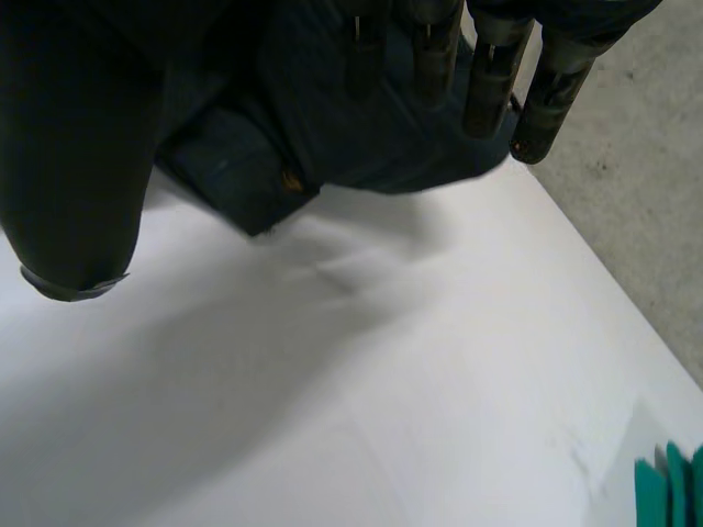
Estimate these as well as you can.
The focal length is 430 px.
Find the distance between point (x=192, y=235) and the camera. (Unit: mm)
Roughly 207mm from the viewpoint.
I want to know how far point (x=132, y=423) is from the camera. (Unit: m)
0.146m from the camera.
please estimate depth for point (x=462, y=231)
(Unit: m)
I'd estimate 0.386m.
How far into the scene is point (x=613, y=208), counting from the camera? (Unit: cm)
Its depth is about 59.0cm.
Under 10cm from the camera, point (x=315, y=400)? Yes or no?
No
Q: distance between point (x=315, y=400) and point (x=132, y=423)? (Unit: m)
Straight line: 0.078m.
